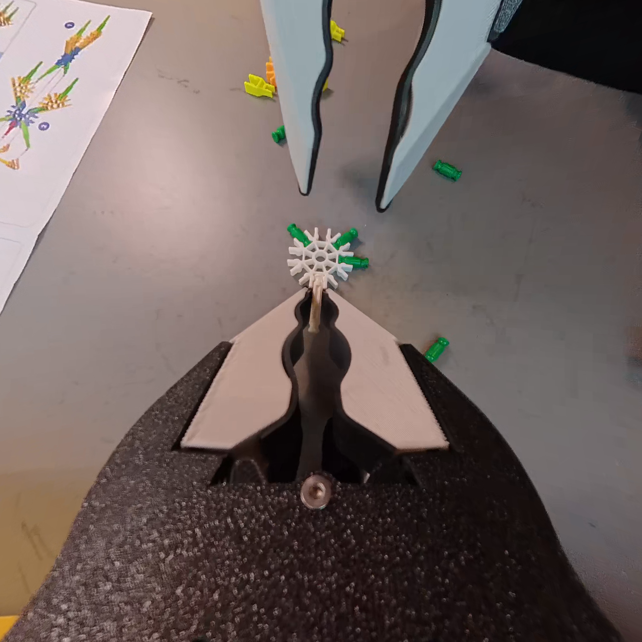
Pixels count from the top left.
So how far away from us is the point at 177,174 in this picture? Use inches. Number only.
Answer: 6.7
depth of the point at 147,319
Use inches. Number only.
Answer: 5.9
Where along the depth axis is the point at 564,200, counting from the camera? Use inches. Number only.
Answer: 6.9
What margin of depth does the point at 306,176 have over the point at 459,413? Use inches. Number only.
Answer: 2.2
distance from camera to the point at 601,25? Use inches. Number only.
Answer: 7.2
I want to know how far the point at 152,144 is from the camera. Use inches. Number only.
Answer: 6.9
